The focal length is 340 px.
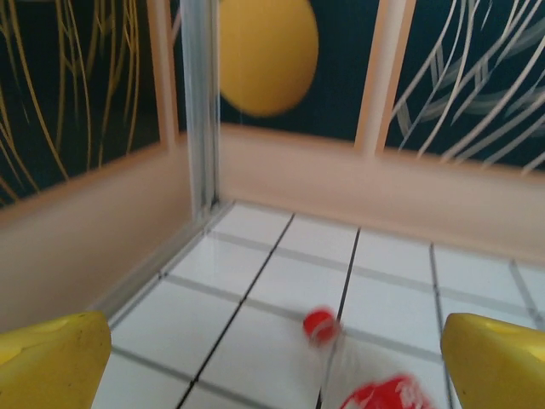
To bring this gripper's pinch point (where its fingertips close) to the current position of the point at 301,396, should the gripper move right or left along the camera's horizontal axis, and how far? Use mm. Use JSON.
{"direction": "right", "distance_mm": 23}

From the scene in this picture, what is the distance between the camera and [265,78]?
0.491 metres

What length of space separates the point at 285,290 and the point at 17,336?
0.315 m

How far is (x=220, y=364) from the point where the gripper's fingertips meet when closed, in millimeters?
222

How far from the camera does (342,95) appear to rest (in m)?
0.466

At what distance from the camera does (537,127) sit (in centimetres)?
40.6

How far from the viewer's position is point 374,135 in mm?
474

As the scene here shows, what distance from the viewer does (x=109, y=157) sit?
0.383 metres

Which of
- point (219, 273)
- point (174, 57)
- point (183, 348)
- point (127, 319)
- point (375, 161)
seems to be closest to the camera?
point (183, 348)

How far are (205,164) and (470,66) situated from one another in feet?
1.298

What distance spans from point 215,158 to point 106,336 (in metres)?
0.491

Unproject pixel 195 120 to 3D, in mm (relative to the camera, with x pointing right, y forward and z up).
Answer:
(-116, 518, 132)

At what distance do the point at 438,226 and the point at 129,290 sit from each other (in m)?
0.425

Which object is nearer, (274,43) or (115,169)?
(115,169)

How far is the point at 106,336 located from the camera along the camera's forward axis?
0.305 feet

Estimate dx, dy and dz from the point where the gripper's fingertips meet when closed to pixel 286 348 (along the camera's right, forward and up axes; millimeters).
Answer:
(13, 212, -95)

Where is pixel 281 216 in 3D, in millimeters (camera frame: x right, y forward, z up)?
(16, 519, -16)

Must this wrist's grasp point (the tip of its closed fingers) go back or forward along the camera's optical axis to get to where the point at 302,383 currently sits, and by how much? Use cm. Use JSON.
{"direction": "forward", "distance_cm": 18.1}

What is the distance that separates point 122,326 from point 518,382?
0.323 metres

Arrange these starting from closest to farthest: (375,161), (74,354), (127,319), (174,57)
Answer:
(74,354) < (127,319) < (174,57) < (375,161)

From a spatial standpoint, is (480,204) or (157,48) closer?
(157,48)

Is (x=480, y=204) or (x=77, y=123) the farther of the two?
(x=480, y=204)

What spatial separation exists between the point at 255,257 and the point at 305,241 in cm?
7.9

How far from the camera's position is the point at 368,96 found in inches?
17.94

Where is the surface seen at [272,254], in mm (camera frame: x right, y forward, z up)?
(3, 432, -61)

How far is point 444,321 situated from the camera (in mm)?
344

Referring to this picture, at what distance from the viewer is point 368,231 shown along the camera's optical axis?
19.42 inches
